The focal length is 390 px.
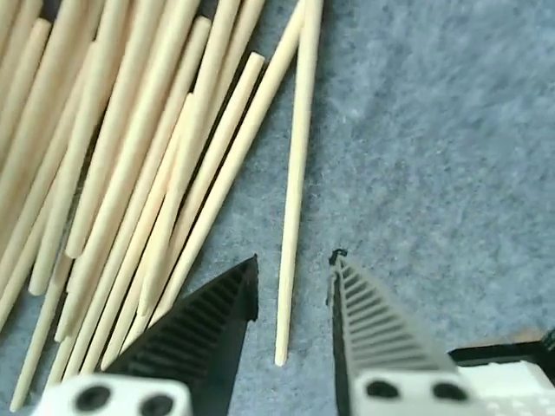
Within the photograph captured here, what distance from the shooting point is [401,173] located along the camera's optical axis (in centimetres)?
14.2

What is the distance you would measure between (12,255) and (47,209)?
0.029m

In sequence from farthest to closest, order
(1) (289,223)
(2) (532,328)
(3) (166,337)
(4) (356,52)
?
(2) (532,328), (1) (289,223), (4) (356,52), (3) (166,337)

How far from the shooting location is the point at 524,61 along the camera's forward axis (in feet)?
0.406

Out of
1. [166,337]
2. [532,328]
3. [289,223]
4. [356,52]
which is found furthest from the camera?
[532,328]

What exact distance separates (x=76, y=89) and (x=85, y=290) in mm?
84

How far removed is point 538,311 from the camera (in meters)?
0.168

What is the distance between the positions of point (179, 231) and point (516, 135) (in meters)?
0.126

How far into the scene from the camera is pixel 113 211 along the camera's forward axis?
5.78 inches

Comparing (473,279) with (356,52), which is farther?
(473,279)

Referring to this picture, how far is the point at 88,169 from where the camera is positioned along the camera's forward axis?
141mm

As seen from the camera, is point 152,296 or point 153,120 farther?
point 152,296

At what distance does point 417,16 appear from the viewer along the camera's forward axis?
0.118 metres

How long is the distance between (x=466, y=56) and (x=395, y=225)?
0.207 feet

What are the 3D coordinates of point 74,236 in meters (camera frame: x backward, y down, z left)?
(-0.152, 0.011, 0.078)

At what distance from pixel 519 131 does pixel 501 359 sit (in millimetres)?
109

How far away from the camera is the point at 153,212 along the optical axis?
14.7 centimetres

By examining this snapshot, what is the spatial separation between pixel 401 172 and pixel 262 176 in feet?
0.167

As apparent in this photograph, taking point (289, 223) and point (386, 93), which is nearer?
point (386, 93)

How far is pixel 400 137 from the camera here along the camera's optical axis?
13.6 cm

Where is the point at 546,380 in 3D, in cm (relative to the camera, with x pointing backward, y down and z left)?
(-17.4, 7.7, -12.1)

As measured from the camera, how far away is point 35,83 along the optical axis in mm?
126

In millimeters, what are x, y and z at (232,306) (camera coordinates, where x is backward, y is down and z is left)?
(-109, 27, 12)
